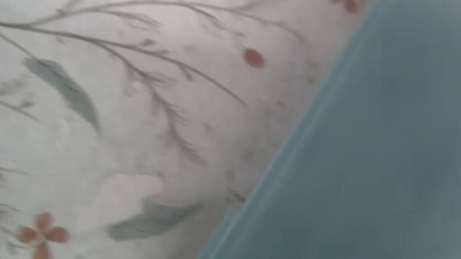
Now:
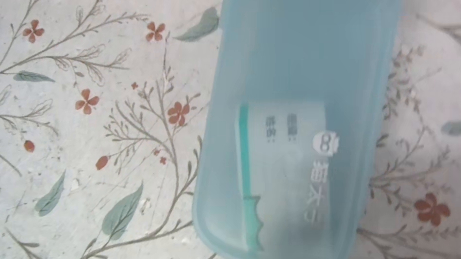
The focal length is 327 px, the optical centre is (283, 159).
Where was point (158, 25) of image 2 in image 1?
out of view
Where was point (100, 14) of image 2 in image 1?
out of view
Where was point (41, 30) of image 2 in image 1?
out of view
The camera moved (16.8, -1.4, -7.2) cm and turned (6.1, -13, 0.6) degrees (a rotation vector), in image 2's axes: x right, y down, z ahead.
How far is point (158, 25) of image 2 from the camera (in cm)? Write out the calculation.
Match in image 1: out of view, so can't triangulate
Depth by eye ~ 19.3 cm
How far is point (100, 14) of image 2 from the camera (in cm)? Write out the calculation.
Match in image 1: out of view, so can't triangulate
Depth by eye ~ 20.1 cm
